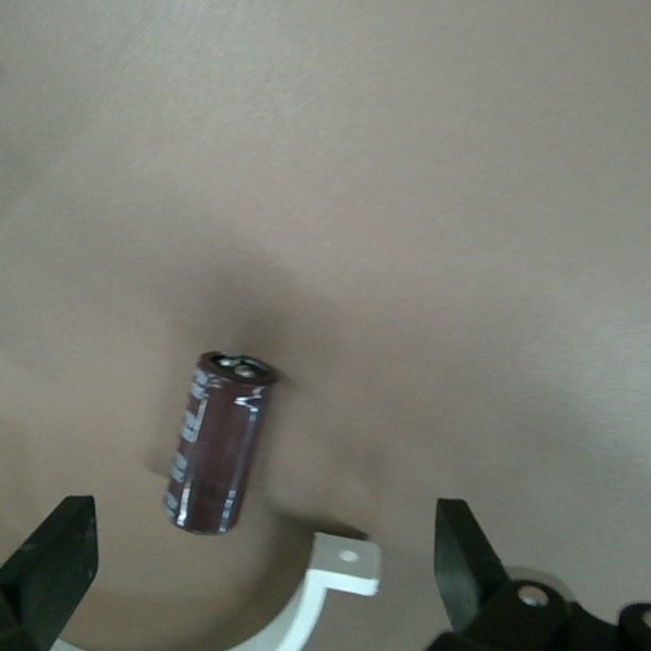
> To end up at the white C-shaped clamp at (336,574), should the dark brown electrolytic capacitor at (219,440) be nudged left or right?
right
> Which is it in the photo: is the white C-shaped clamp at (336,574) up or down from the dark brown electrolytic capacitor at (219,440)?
down
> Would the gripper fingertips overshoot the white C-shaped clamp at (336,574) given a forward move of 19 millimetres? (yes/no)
no
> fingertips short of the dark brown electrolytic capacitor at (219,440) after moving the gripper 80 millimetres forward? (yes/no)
no
